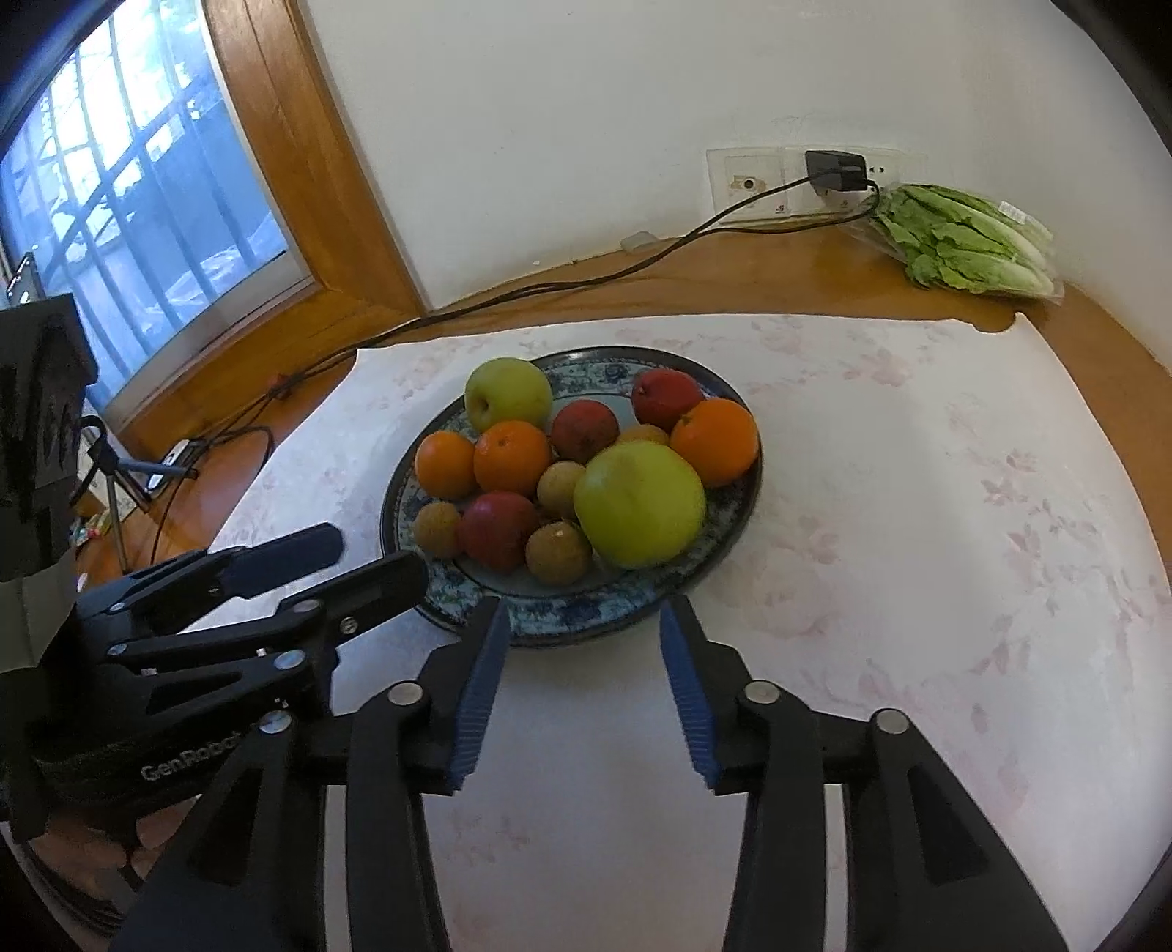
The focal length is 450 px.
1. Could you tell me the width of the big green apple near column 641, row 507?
around 42 millimeters
